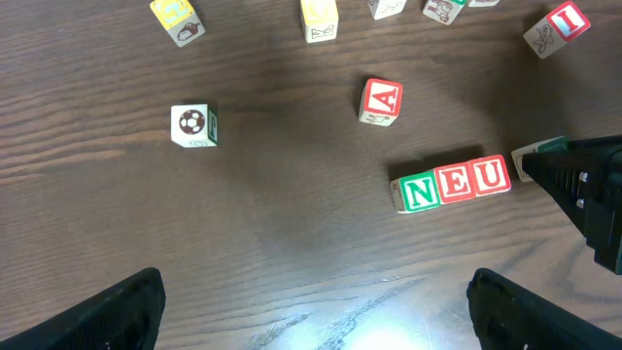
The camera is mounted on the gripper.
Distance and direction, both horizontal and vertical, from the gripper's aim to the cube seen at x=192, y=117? Left by 3.9 inches, up by 0.1 inches.
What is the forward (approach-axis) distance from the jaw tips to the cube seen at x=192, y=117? 7.1 inches.
